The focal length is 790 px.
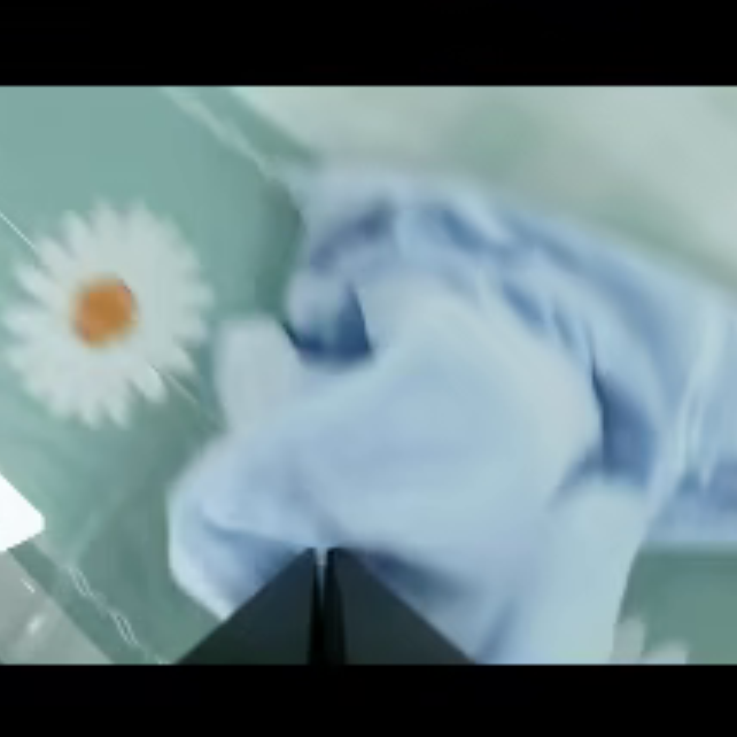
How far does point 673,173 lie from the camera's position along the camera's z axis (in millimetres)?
370

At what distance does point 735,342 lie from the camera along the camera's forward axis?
0.344m

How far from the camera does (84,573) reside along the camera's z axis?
0.423 meters

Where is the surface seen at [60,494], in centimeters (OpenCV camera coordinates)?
(-17.2, 7.0, 42.9)

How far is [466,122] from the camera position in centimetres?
39.3

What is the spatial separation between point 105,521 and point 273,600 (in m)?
0.295

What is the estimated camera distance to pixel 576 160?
0.381 metres

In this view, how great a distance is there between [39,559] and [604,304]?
1.087 ft

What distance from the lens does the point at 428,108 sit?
1.308 feet

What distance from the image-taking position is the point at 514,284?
362 millimetres

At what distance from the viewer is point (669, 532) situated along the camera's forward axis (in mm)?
347

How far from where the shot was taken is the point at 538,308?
360mm

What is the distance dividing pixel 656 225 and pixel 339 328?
14.9 centimetres

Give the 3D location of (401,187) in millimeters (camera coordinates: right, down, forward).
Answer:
(15, -85, 378)

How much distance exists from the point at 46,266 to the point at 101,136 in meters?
0.080

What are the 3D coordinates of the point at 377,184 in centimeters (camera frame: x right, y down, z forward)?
(0.4, -8.7, 38.3)

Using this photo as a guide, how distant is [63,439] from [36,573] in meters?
0.080

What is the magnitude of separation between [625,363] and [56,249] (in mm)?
309
